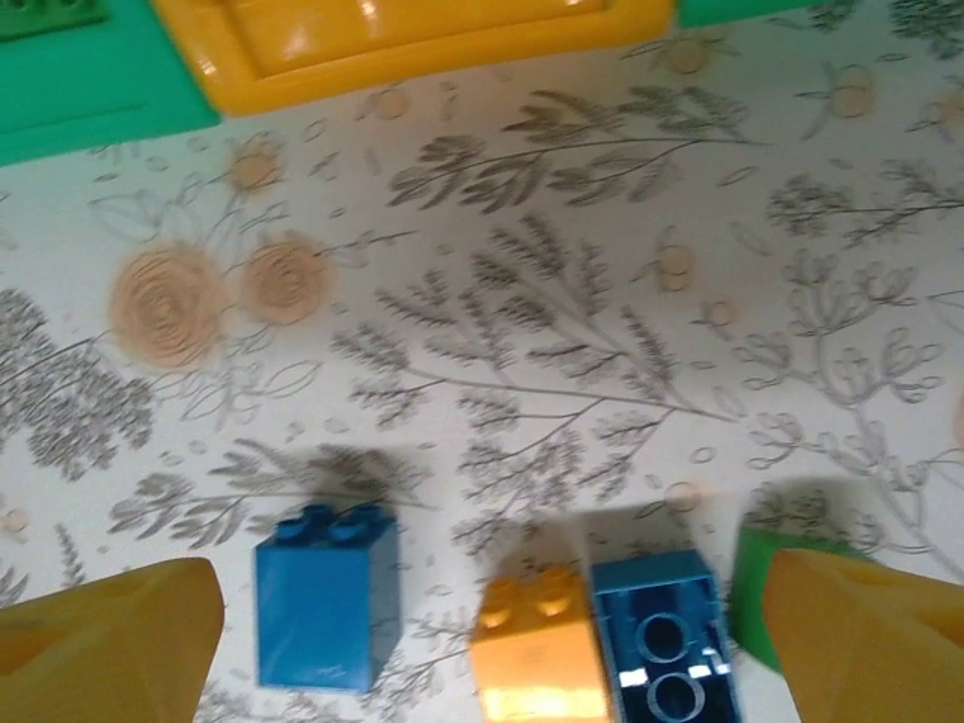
<question>The yellow lego at (533,648) relative to the end effector axis, up/down, as seen from the wrist camera in m? Number only. Count down as positive.</question>
<answer>0.056</answer>
<question>In a straight line, how far is the small blue studded plastic brick at (326,571) from the fingertips in m? Number only.</question>
<answer>0.078</answer>
<question>Looking at the gripper, is the yellow lego at (533,648) off to its left or its right?</question>
<answer>right</answer>
